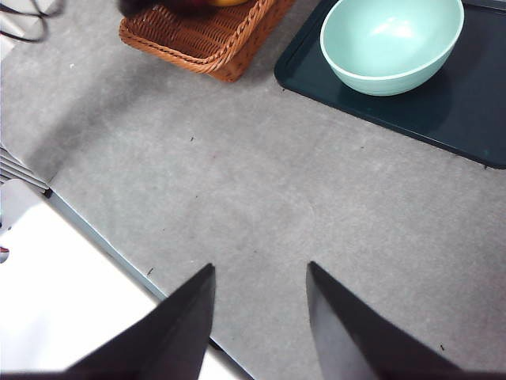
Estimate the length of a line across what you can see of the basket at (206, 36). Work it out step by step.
Real size ≈ 17.7 cm
Opposite edges: (122, 41), (264, 41)
Apparent size = 264 - 122 = 142 px
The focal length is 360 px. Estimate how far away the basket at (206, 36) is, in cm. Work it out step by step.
Depth = focal length · real size / apparent size = 360 · 17.7 / 142 = 44.9 cm
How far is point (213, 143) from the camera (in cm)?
41.2
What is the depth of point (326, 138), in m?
0.363
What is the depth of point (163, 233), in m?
0.388
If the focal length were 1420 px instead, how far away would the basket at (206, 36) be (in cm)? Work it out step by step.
Depth = focal length · real size / apparent size = 1420 · 17.7 / 142 = 177.0 cm
